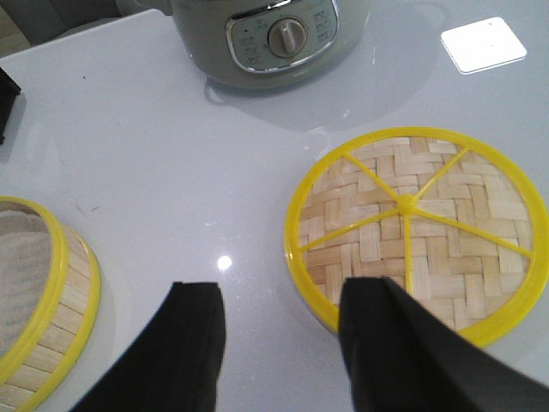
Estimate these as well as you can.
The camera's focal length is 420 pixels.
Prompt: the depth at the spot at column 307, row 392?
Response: 333 mm

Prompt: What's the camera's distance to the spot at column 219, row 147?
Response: 504 mm

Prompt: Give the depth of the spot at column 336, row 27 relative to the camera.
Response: 463 mm

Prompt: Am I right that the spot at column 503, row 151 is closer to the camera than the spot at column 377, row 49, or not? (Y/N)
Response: Y

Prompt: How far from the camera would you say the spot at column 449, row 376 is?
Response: 70 mm

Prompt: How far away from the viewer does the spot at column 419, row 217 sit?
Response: 351 mm

